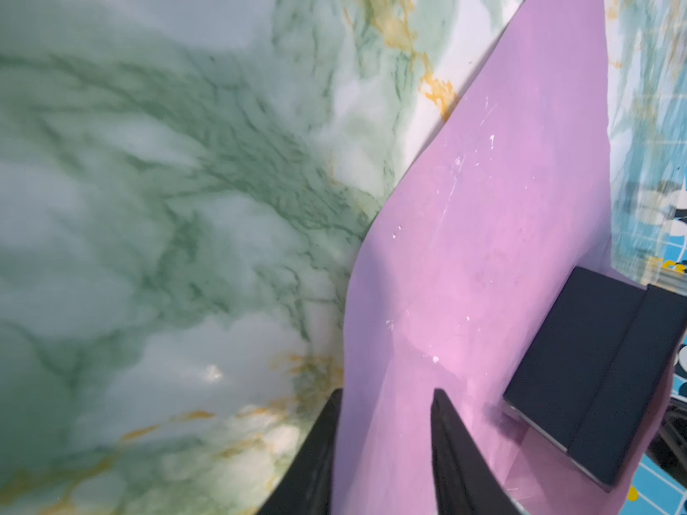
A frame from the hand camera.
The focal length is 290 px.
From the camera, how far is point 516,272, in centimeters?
16.8cm.
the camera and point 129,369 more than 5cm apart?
Yep.
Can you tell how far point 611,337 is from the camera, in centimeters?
19.6cm.
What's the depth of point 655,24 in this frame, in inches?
6.8in.
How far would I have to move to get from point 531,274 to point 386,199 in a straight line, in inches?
5.7in.
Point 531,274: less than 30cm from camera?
Yep.
